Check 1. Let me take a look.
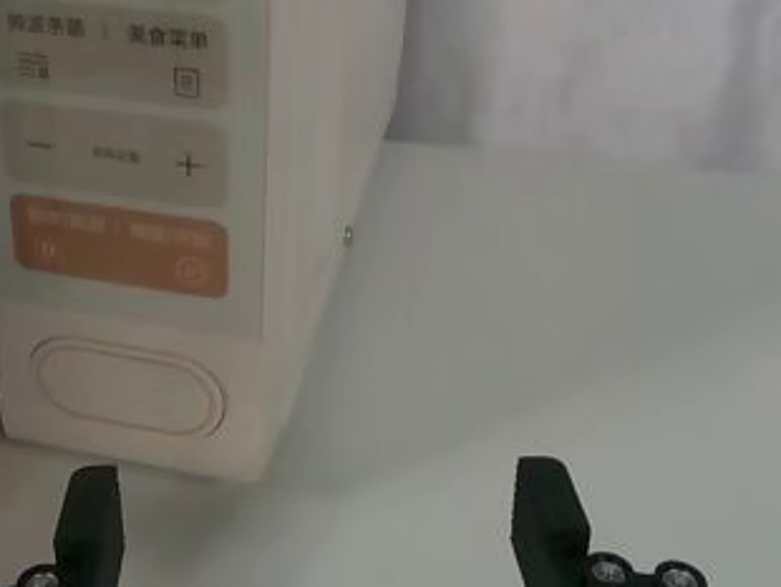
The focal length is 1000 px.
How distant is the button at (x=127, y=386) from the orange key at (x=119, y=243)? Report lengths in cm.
approx 4.7 cm
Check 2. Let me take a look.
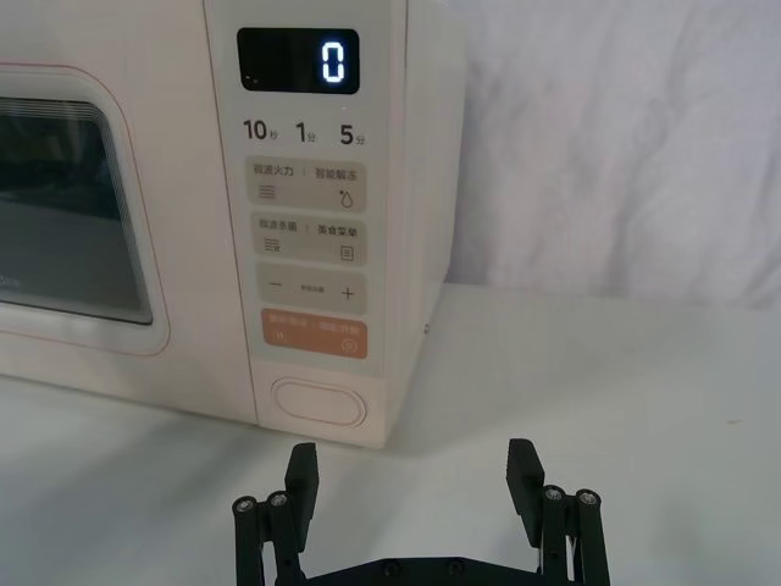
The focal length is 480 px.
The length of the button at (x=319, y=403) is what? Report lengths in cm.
It comes to about 5.6 cm.
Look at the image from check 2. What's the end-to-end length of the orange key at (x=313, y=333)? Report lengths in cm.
It measures roughly 5.8 cm.
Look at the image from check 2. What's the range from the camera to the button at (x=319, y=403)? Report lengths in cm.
27.4 cm from the camera.
